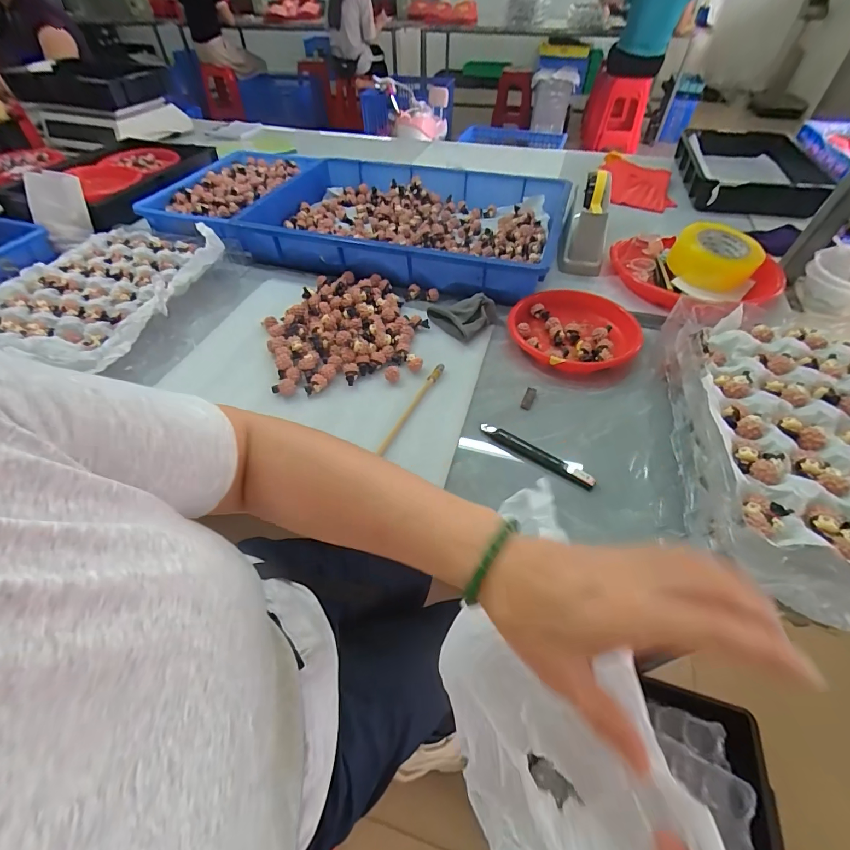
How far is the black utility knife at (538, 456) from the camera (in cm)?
44.8
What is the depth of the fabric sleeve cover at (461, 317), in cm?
59.2
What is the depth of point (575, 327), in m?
0.562
